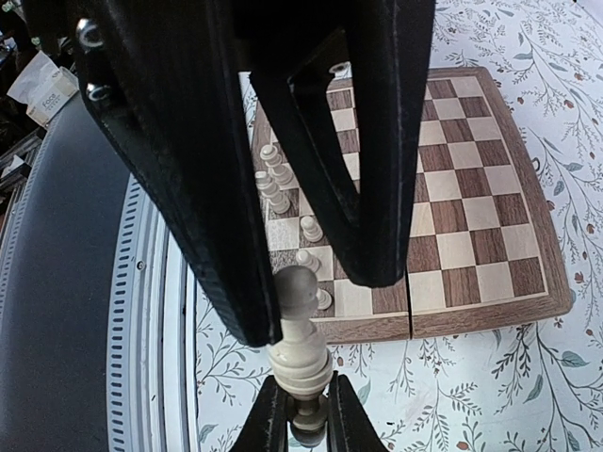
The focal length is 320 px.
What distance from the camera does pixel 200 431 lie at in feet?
0.82

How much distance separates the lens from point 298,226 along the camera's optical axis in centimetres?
28.7

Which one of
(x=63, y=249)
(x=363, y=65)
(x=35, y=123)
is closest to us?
(x=363, y=65)

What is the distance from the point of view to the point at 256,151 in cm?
33.7

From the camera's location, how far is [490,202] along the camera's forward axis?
24.9 cm

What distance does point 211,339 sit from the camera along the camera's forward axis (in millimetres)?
289

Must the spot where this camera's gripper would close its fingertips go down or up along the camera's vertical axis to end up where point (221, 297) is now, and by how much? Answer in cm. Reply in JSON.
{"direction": "up", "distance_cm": 4.0}

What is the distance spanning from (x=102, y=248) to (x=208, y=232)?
41.7 centimetres

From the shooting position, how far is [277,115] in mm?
93

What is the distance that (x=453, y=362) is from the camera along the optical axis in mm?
228

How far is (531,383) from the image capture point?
0.653 ft

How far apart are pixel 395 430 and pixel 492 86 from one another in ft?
1.19

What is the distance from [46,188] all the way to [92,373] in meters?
0.39

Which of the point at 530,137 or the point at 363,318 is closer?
the point at 363,318

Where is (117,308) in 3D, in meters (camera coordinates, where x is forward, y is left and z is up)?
(0.329, 0.220, -0.100)

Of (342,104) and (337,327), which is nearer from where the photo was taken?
(337,327)

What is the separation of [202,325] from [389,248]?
10.86 inches

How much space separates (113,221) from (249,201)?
1.389 ft

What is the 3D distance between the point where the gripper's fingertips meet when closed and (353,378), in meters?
0.17

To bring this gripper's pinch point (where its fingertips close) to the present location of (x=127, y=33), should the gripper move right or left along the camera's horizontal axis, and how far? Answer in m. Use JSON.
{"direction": "left", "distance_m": 0.022}

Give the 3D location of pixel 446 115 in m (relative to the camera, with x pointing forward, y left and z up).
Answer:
(0.296, -0.147, 0.112)

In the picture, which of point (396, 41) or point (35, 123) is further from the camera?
point (35, 123)

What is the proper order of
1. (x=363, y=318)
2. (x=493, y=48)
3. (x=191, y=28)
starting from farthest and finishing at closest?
(x=493, y=48)
(x=363, y=318)
(x=191, y=28)

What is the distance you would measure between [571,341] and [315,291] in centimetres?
28.1

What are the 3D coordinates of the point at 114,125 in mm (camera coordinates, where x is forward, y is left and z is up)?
(61, 42, 22)

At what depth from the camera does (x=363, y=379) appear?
0.24m

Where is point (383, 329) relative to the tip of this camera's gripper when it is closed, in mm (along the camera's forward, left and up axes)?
(138, -60, -28)
